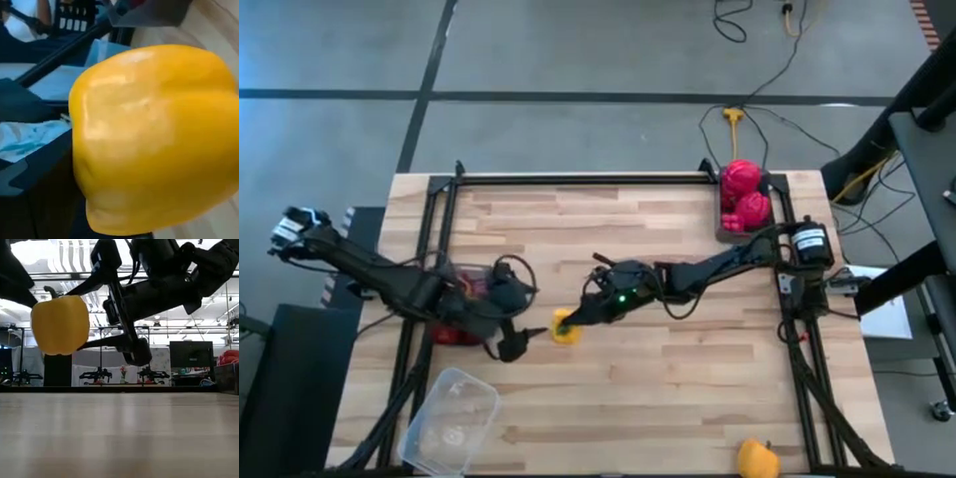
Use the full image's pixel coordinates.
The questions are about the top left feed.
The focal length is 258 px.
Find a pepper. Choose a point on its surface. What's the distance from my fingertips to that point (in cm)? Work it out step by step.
Where the fingertips would meet: at (174, 141), depth ≈ 10.9 cm
Pepper: at (161, 137), depth ≈ 8.3 cm
Ahead = object depth - fingertip depth = 8.3 - 10.9 = -2.6 cm
Right of the fingertips ≈ -0.7 cm
Down from the fingertips ≈ -0.6 cm
Total distance = √(ahead² + right² + down²) = √((-2.6)² + (-0.7)² + (-0.6)²) = 2.8 cm
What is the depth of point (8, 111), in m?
0.154
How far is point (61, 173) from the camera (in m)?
0.077
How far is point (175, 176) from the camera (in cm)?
8.4
